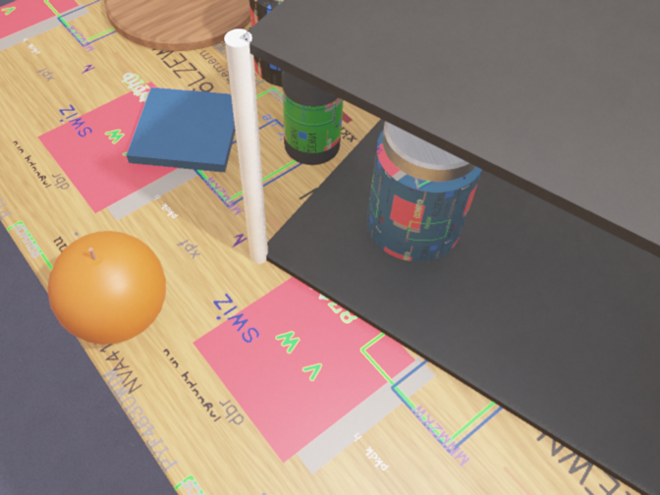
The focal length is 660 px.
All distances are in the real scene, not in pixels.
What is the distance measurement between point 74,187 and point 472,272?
12.48 inches

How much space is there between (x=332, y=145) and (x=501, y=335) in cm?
19.8

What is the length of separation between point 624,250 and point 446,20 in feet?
0.825

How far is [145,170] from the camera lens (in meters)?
0.531

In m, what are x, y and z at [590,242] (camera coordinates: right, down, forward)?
(0.193, -0.004, 0.499)

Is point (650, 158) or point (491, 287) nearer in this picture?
point (650, 158)

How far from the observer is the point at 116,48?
2.014 feet

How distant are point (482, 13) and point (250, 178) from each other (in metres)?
0.161

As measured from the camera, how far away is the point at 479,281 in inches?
18.74

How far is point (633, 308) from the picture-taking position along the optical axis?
0.468 metres

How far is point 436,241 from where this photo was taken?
457mm

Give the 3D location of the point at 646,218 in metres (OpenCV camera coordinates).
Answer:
(0.127, -0.012, 0.271)

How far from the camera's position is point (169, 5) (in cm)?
63.0

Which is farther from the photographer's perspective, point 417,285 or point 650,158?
point 417,285

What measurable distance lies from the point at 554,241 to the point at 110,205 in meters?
0.340

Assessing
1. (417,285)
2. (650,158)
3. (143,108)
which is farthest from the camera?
(143,108)

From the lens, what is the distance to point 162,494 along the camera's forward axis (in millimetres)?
1027

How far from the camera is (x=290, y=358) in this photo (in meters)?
0.443

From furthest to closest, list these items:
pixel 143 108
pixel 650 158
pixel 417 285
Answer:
pixel 143 108 → pixel 417 285 → pixel 650 158

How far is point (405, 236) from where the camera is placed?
454mm

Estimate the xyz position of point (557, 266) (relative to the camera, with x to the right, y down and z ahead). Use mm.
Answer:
(164, 14, 485)

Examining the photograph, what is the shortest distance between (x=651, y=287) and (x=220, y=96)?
37.1 cm
